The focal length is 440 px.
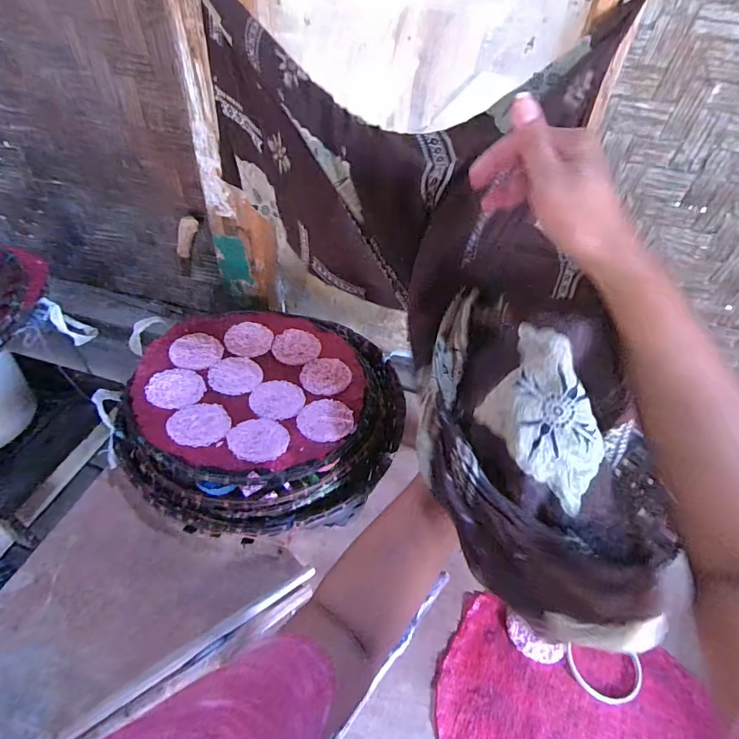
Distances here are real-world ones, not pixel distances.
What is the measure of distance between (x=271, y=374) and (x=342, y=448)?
182 millimetres

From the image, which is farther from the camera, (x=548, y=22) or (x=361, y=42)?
(x=361, y=42)

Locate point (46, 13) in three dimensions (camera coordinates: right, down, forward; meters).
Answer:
(-0.543, -0.597, 0.734)

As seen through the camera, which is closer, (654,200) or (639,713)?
(639,713)

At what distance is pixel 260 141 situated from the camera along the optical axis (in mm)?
631

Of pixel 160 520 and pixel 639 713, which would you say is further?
pixel 160 520

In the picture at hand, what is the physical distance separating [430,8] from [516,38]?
0.387 ft

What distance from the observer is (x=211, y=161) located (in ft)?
2.428

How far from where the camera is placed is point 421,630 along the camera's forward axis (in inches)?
22.86

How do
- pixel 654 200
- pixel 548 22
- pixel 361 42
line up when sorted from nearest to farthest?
pixel 548 22 < pixel 361 42 < pixel 654 200

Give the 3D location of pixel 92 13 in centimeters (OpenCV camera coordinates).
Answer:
(-45.6, -58.6, 72.1)

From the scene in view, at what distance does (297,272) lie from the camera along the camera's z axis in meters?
0.919

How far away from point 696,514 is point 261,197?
68.5cm

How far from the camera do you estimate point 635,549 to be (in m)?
0.336

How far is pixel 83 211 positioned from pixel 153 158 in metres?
0.358

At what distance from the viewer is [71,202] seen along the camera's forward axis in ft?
3.540

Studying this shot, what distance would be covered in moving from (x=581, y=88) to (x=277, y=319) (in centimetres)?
56.2

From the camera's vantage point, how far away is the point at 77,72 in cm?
80.7

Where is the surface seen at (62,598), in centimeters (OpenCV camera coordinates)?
(-39.1, 29.1, 55.7)

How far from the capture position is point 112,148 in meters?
0.905

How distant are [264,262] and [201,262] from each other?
11.14 inches

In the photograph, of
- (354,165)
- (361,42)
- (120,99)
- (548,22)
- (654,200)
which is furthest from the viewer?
(120,99)

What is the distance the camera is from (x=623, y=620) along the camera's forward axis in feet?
1.093
